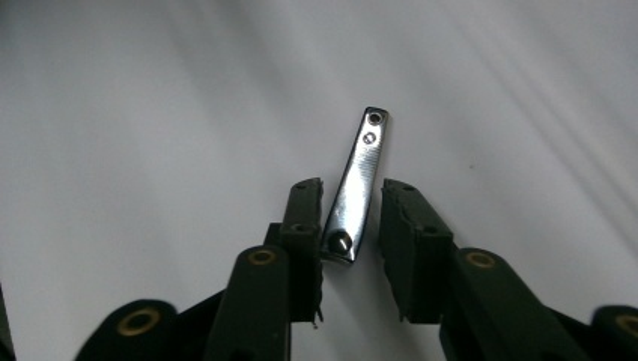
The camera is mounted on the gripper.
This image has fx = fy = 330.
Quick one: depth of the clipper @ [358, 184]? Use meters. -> 0.110 m
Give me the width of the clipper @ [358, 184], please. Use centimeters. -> 1.1 cm
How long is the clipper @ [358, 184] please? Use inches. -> 2.2 in
